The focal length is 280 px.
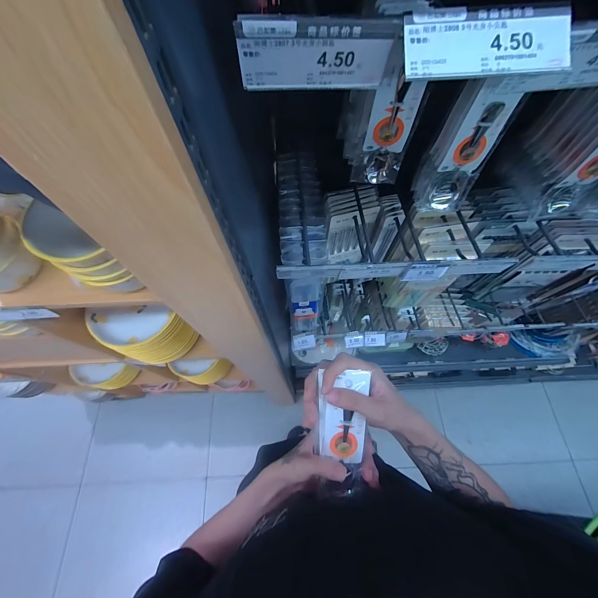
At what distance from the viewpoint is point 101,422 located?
147.4 centimetres

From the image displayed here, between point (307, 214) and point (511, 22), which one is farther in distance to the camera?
point (307, 214)

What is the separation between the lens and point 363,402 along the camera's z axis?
12.63 inches

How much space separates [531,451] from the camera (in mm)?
1555

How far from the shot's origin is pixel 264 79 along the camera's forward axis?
0.646ft

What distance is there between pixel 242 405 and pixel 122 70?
1.58 m

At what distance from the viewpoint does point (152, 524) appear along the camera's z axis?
53.45 inches

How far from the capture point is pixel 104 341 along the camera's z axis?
0.59 metres

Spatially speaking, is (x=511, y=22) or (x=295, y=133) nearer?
(x=511, y=22)

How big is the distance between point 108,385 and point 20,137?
1.07 meters

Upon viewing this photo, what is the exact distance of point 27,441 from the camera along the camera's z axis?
1472 millimetres

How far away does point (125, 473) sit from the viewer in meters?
1.44

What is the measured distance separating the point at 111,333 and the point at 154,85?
2.085 feet

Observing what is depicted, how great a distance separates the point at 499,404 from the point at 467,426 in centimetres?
23.8

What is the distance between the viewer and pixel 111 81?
104 mm

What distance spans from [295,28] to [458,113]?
0.22 m

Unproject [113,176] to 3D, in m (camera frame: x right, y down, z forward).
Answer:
(-0.094, -0.062, 0.141)

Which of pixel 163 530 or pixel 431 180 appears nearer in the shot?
pixel 431 180

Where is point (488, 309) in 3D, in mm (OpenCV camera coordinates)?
(558, 31, 820)

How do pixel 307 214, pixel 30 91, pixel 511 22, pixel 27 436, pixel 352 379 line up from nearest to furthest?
pixel 30 91, pixel 511 22, pixel 352 379, pixel 307 214, pixel 27 436

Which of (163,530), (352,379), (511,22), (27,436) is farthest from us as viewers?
(27,436)

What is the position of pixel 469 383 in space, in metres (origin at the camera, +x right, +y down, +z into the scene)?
(0.920, 0.458, 1.504)

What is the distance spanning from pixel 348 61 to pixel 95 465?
6.251 ft
